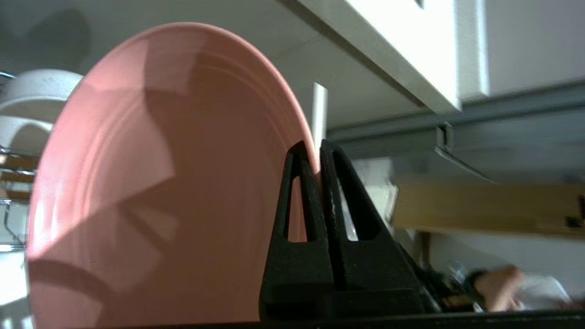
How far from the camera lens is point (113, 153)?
202 mm

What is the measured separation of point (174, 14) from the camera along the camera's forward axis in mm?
378

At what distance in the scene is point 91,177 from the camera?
0.655 feet

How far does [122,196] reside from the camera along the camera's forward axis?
0.667 feet

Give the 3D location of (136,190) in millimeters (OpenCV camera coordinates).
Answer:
(-107, 16, 204)

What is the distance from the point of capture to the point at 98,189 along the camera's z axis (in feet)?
0.659

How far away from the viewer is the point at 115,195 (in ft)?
0.666

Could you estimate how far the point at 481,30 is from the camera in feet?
1.722

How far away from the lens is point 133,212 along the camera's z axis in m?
0.203

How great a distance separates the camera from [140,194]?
0.204 meters
